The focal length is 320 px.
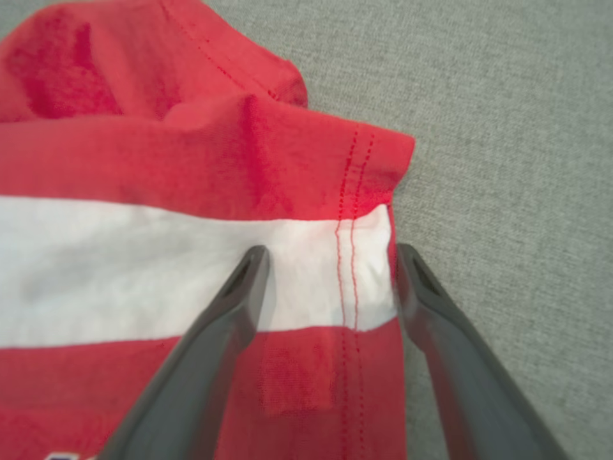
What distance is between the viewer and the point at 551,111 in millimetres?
115

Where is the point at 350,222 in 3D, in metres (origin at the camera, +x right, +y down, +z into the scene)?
(0.015, -0.003, 0.106)

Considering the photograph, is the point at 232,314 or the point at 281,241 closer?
the point at 232,314

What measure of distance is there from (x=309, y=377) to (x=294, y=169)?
0.07 meters

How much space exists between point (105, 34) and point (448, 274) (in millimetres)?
145

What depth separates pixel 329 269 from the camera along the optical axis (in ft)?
0.33

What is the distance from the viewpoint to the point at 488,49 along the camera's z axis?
0.408 feet

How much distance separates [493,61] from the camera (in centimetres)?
12.3

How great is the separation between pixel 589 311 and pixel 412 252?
6.3 centimetres

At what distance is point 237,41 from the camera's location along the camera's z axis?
12.5 cm

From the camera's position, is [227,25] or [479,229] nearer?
[479,229]

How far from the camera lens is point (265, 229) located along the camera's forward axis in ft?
0.35

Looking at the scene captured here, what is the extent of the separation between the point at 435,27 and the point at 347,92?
51 mm

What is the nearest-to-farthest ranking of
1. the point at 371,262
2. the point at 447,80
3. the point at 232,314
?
the point at 232,314, the point at 371,262, the point at 447,80

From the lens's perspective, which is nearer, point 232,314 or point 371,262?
point 232,314

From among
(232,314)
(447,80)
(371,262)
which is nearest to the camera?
(232,314)

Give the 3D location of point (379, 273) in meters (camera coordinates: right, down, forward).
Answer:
(0.023, 0.014, 0.097)

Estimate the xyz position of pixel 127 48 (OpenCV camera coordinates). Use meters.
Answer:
(-0.065, -0.066, 0.114)

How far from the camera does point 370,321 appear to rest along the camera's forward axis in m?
0.10

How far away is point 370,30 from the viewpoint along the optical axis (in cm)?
13.1

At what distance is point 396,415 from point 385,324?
1.08 inches

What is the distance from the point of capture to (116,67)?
0.360 feet

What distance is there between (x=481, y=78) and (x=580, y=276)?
82 mm
